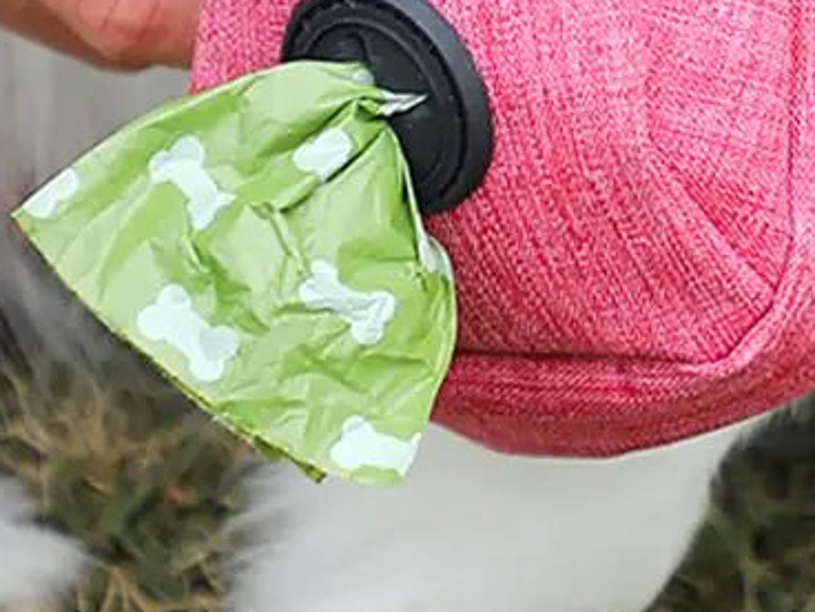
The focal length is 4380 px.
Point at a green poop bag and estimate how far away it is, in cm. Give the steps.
Location: (269, 264)
Opposite edges: (127, 127), (428, 420)
Span in the image = √((428 − 127)² + (420 − 127)²) = 420 px
True span ≈ 5.0 cm
Distance from the camera = focal length × true span / span in the image = 4380 × 5.0 / 420 = 52.1 cm
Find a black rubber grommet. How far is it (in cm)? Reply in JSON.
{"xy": [406, 67], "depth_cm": 52.0}
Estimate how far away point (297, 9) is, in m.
0.528
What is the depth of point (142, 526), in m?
0.818
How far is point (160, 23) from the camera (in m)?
0.651
